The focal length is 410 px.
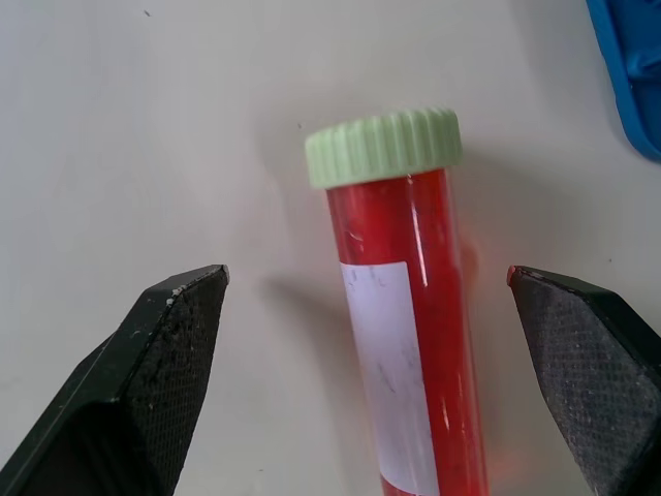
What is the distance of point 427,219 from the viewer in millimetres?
87

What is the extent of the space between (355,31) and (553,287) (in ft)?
0.260

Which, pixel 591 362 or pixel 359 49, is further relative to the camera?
pixel 359 49

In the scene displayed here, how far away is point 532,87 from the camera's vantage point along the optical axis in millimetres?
110

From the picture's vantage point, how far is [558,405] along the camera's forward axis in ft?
0.265

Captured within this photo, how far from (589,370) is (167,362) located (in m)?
0.072

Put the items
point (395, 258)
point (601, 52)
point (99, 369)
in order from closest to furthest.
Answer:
point (99, 369)
point (395, 258)
point (601, 52)

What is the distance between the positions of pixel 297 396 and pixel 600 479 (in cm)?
7.4

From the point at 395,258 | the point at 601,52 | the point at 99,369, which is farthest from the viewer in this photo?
the point at 601,52

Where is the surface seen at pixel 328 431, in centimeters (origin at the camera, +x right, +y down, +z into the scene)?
(-0.1, 5.4, 12.0)

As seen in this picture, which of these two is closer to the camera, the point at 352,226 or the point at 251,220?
the point at 352,226

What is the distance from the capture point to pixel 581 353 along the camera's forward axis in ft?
0.234

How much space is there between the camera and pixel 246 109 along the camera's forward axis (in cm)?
10.8

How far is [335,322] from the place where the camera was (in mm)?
117

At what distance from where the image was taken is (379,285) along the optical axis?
0.090 metres

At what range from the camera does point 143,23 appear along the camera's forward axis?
10.5 cm

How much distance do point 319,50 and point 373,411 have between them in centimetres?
9.4

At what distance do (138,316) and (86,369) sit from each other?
0.43 inches

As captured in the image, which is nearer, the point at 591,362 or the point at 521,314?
the point at 591,362

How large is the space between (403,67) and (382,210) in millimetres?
46

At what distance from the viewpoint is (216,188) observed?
11.0cm

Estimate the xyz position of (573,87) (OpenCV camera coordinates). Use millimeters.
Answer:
(67, -45, 110)

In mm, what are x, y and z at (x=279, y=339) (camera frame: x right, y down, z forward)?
(-15, 25, 115)
